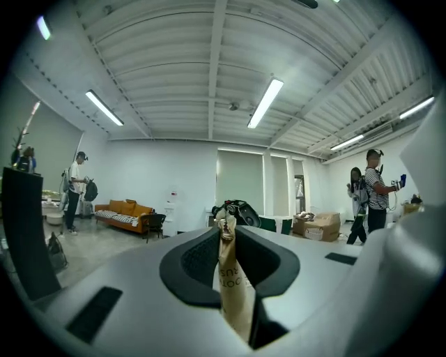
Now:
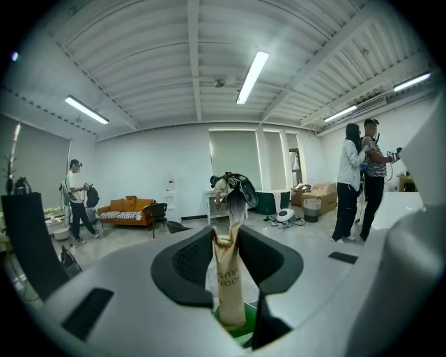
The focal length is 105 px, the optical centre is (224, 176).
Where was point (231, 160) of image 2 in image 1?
[236, 180]
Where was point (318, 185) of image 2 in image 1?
[321, 215]
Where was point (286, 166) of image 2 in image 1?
[290, 193]
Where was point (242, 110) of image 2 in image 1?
[252, 134]
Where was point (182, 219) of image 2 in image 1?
[178, 233]
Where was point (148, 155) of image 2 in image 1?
[155, 163]
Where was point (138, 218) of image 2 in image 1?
[134, 224]
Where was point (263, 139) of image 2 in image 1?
[270, 163]
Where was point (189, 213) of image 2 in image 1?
[186, 228]
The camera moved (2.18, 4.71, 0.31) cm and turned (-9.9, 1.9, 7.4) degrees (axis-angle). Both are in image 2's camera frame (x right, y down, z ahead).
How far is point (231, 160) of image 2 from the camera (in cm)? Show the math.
Match in image 1: (236, 180)
Lens distortion: small
Without the rotation = (236, 180) rotated by (9.9, -1.9, -7.4) degrees = (232, 160)
Shift in x = 232 - 231 = 1 px, too small to triangulate
Estimated depth ≈ 309.9 cm
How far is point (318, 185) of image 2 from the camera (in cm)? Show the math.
Match in image 1: (321, 215)
Lens distortion: too large to triangulate
Estimated depth ≈ 223.7 cm
